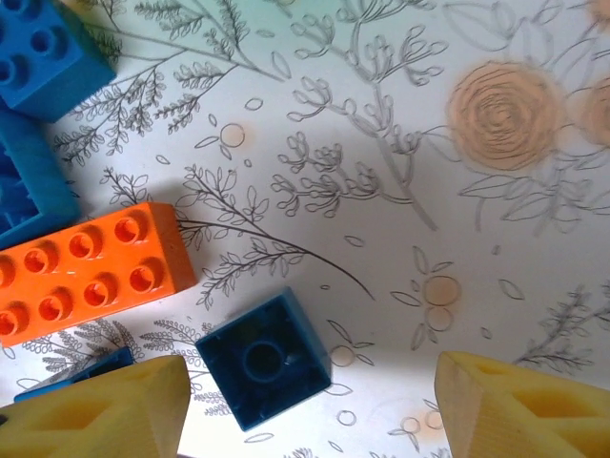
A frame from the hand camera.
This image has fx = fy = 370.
### For someone standing across from the camera and looking straight back at it, is the orange brick at column 87, row 272 to the right or left of the small blue brick at column 264, row 366?
Right.

### If the orange brick at column 87, row 272 slides left in the image, does the sideways gap between it and the small blue brick at column 264, row 366 get smaller?
No.

